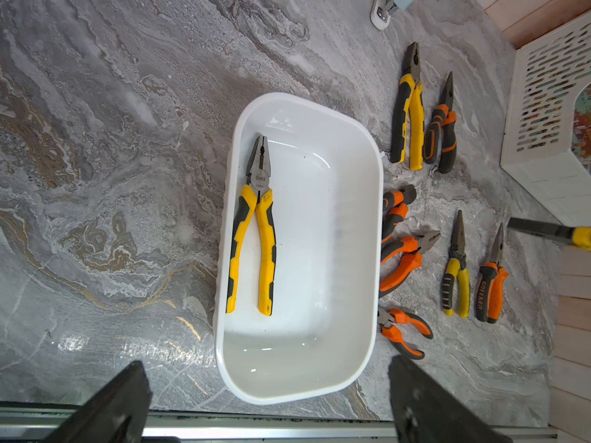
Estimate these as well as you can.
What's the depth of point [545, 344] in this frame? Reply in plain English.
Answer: The depth is 596 mm.
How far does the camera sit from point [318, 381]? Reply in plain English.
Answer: About 230 mm from the camera.
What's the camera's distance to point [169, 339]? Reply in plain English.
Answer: It's 216 mm away.
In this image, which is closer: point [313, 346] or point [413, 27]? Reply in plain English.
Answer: Point [313, 346], it seems.
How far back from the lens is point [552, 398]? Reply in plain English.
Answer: Estimated at 603 mm.
